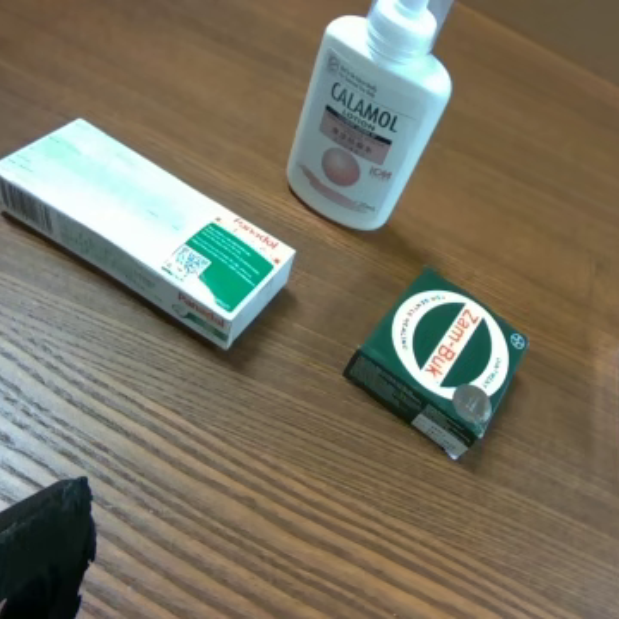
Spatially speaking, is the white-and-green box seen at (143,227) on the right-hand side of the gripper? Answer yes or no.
No.
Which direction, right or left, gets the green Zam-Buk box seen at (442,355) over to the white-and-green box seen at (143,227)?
left
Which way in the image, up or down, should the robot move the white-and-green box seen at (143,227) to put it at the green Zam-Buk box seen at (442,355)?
down
